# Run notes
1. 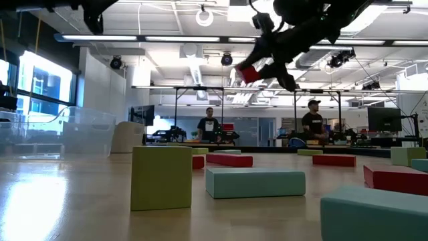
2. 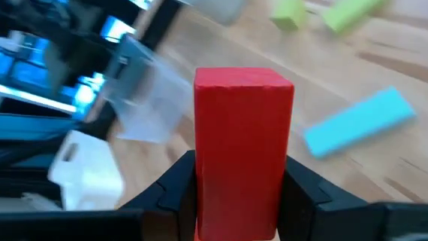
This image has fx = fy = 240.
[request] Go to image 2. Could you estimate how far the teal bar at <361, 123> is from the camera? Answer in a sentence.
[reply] The teal bar at <361, 123> lies at roughly 225 millimeters from the camera.
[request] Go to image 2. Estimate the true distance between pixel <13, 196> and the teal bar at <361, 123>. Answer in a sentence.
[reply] The distance separating pixel <13, 196> and the teal bar at <361, 123> is roughly 714 millimeters.
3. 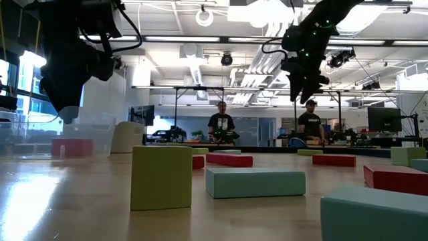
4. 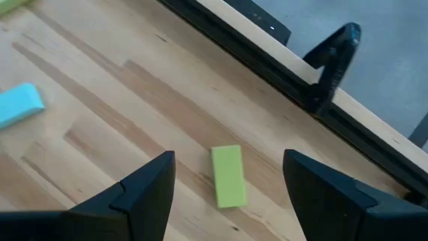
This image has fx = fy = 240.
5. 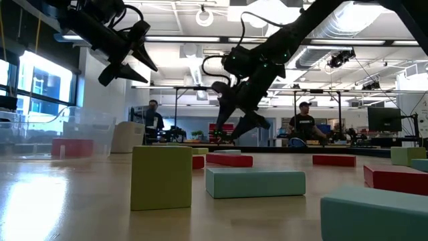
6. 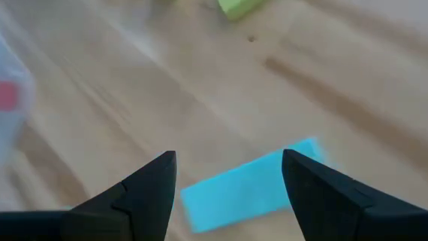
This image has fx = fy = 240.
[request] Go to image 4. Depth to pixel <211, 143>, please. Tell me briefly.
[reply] The image puts pixel <211, 143> at a depth of 267 millimeters.
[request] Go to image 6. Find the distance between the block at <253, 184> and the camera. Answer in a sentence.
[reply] The camera's distance to the block at <253, 184> comes out to 141 millimeters.
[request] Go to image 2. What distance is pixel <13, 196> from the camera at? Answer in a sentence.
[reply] The estimated depth of pixel <13, 196> from the camera is 557 millimeters.
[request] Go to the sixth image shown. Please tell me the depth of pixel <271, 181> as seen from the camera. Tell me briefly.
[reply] The image puts pixel <271, 181> at a depth of 137 millimeters.
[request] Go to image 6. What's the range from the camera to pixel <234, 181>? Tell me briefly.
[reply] Along the camera's viewing axis, pixel <234, 181> is 146 millimeters out.
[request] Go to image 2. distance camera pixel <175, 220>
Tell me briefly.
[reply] In camera coordinates, pixel <175, 220> has a depth of 64 millimeters.
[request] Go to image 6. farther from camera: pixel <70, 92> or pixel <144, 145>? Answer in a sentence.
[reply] Depth comparison of pixel <70, 92> and pixel <144, 145>: the farther is pixel <70, 92>.
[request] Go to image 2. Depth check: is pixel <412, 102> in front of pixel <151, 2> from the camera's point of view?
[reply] yes
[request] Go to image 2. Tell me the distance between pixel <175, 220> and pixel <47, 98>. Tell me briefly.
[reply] The Euclidean distance from pixel <175, 220> to pixel <47, 98> measures 3769 millimeters.
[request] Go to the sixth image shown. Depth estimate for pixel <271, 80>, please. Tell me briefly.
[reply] Measured from the camera, pixel <271, 80> is 154 millimeters away.
